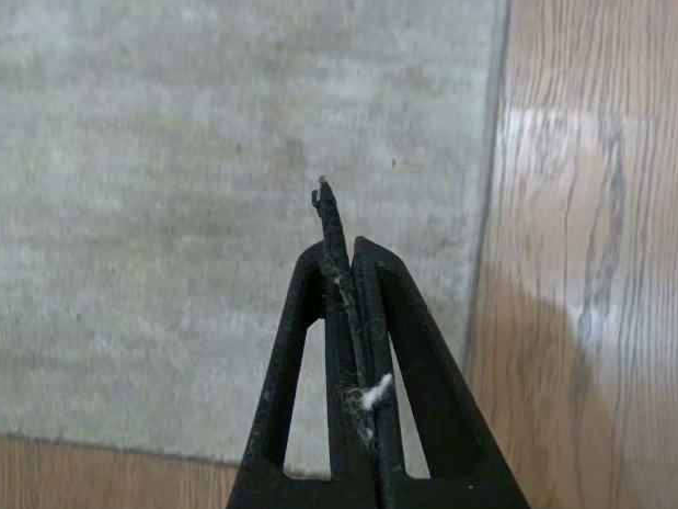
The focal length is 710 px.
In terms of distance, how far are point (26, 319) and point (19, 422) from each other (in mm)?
91

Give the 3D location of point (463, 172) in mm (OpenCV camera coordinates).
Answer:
(104, -68, 616)

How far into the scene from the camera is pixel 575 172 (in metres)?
0.630

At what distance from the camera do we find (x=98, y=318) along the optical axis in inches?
23.70

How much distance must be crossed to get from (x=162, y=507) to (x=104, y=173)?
29.6 centimetres

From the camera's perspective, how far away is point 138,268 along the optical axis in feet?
1.989

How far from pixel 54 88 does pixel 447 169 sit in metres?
0.350

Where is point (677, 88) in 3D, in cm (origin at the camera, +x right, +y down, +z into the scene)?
(28.8, -14.1, 63.7)

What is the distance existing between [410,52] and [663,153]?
9.18 inches

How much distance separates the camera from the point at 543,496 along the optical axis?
1.996ft

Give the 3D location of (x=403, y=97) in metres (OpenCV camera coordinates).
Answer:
(0.054, -0.133, 0.622)

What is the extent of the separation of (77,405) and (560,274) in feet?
1.418

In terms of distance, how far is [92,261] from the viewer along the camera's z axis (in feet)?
1.988

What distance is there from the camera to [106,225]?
60.9 centimetres

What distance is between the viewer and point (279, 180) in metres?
0.614

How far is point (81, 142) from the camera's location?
61.4 cm

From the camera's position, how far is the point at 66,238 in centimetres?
60.7

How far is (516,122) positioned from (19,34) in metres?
0.443
